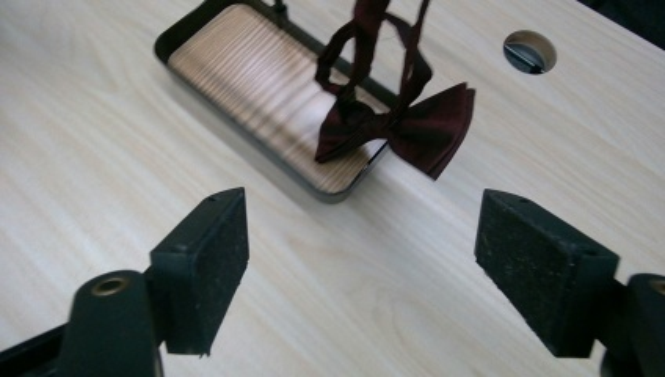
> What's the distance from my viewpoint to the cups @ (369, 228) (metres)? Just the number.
Not visible.
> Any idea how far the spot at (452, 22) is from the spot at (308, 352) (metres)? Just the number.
0.314
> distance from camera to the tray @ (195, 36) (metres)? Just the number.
0.302
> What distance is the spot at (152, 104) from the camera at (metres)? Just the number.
0.292
